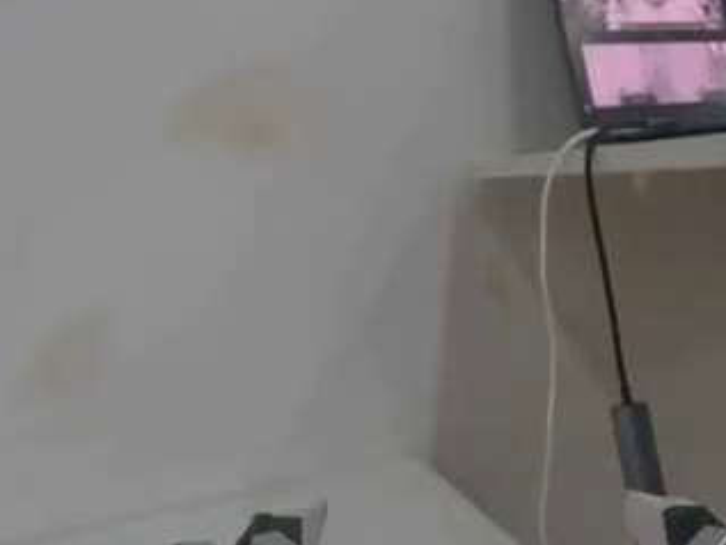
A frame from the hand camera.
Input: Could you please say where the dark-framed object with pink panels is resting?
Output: It is on the shelf at the upper right.
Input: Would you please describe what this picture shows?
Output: A blurry view of a pale wall with a few faint yellowish-brown stains, with a shelf on the right, a dark-framed object with pink panels, and a white and a black cable hanging down.
Input: What's the extra depth of the point at column 624, row 321 beyond the point at column 575, row 152 in mm? A rough figure will do.
Output: 221mm
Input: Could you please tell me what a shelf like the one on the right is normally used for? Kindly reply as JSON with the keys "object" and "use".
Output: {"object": "shelf", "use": "holding or storing things off the floor"}
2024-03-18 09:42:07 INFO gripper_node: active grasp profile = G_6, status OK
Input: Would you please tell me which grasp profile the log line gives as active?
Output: G_6
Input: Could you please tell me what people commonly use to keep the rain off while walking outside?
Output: An umbrella or a raincoat
Input: Camera-to-point at column 372, row 120 range in mm? A rough figure will do.
Output: 668mm
